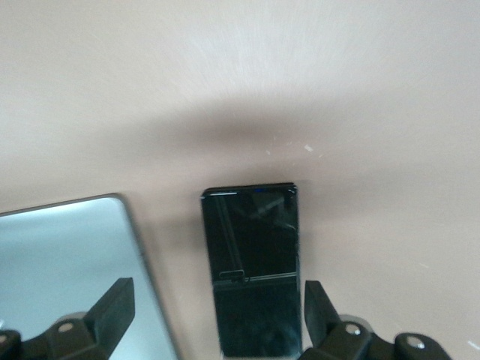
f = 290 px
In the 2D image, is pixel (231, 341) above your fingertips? no
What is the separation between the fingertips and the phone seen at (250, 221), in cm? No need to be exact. 6 cm
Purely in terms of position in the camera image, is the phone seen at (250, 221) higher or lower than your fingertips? higher
